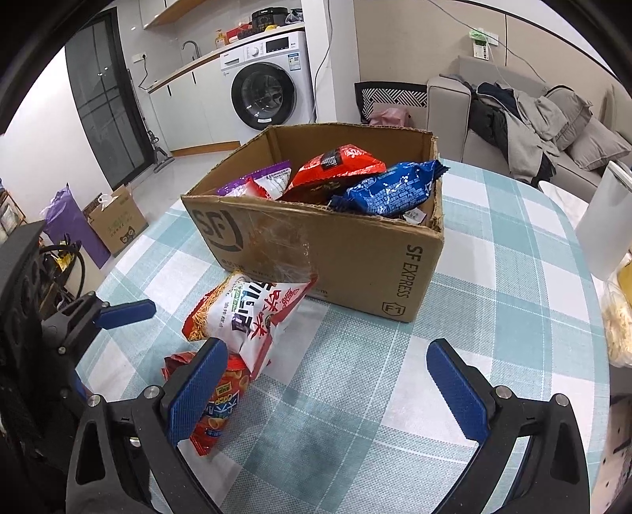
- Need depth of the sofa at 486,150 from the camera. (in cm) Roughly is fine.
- 79 centimetres
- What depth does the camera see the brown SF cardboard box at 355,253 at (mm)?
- 143 millimetres
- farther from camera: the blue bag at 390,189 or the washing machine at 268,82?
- The washing machine
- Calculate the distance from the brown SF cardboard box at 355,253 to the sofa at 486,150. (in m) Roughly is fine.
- 1.08 metres
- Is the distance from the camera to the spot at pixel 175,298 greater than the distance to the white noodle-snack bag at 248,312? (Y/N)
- Y
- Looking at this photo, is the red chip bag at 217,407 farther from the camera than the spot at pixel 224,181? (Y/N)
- N
